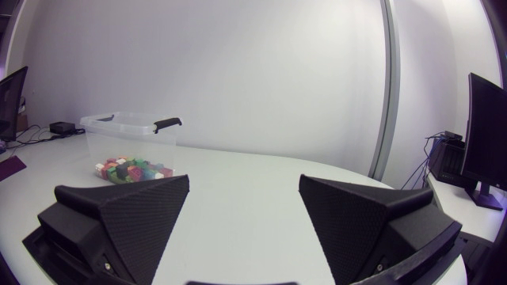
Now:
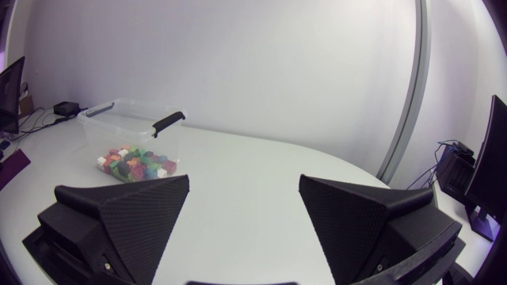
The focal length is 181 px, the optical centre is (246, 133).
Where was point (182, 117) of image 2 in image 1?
[179, 123]
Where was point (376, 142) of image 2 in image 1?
[364, 147]
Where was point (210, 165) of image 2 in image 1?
[205, 174]
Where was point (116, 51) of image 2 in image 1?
[113, 74]
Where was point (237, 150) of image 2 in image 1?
[229, 162]
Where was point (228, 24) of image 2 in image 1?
[217, 48]
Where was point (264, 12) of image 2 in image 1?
[248, 36]
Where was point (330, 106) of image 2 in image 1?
[315, 117]
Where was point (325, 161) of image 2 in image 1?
[316, 167]
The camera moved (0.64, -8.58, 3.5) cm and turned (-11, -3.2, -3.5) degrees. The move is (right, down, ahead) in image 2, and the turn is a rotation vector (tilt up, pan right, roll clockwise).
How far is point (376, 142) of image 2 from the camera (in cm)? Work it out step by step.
In image 1: (364, 147)
Lens distortion: too large to triangulate
Estimated depth ≈ 74.6 cm
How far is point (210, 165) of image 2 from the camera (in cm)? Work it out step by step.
In image 1: (205, 174)
Lens distortion: small
Corrected for the turn = (205, 174) rotated by (11, 3.2, 3.5) degrees = (215, 136)
Disparity in y = 136 - 165 = -29 px
Pixels from centre = 136 - 133 = 3 px
Depth = (focal length × move down - pixels from centre × move ahead) / disparity = (181 × (-8.58) - 3 × 3.5) / (-29) = (-1552.98 - 10.5) / (-29) = -1563.48 / (-29) = 53.9 cm
